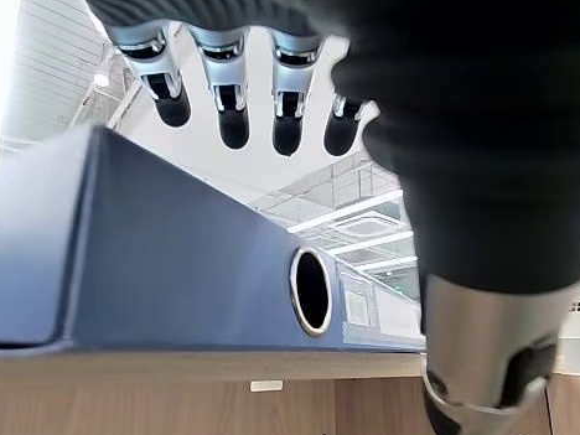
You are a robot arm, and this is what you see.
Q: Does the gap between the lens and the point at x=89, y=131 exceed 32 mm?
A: yes
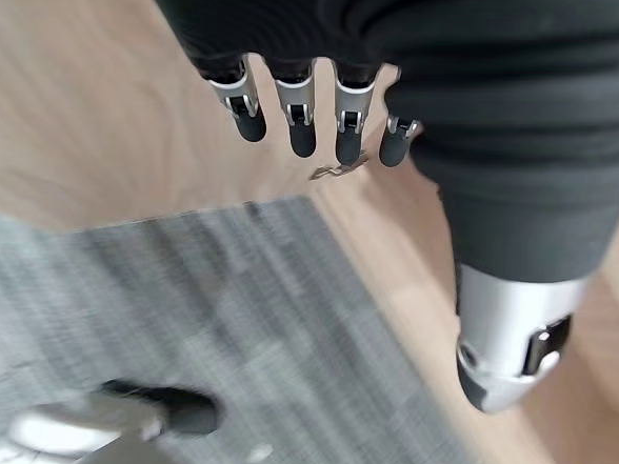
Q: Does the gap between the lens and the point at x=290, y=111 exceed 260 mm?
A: no
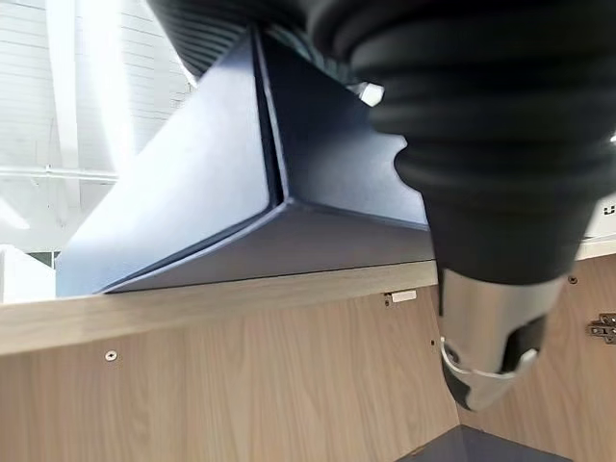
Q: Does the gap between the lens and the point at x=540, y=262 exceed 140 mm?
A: no
